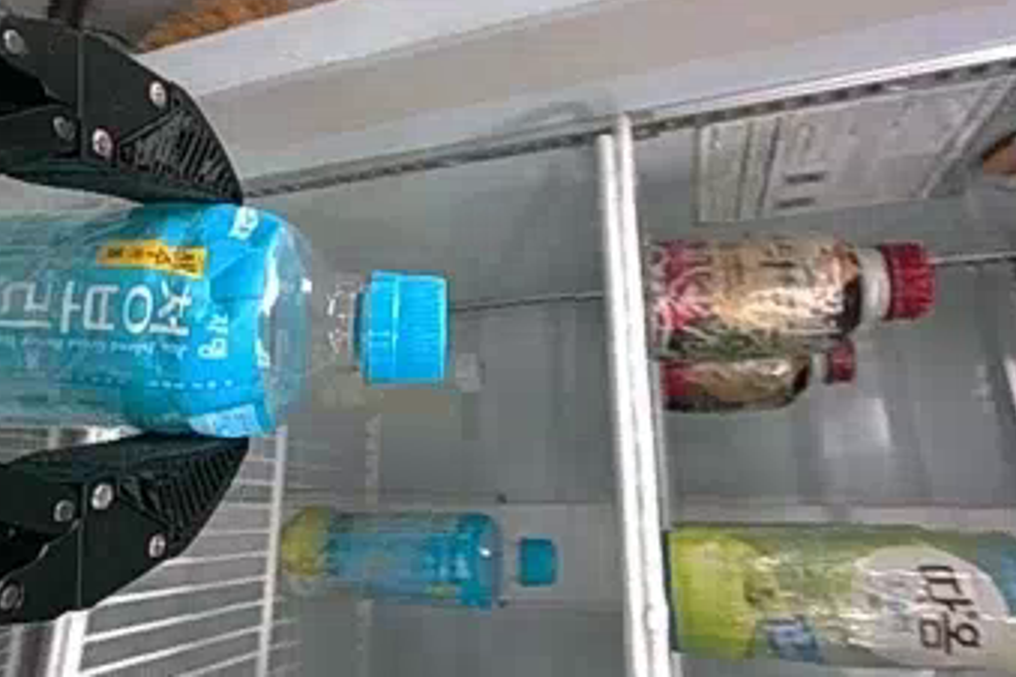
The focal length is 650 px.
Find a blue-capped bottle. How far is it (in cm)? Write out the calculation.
Pixel: (151, 316)
Opposite edges: (178, 205), (178, 429)
Size in pixels = 429 - 205 = 224 px
Physical size ~ 5.7 cm
Depth = focal length * physical size / size in pixels = 650 * 5.7 / 224 = 16.5 cm
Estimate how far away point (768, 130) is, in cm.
34.5
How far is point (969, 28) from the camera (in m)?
0.273
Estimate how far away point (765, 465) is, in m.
0.560
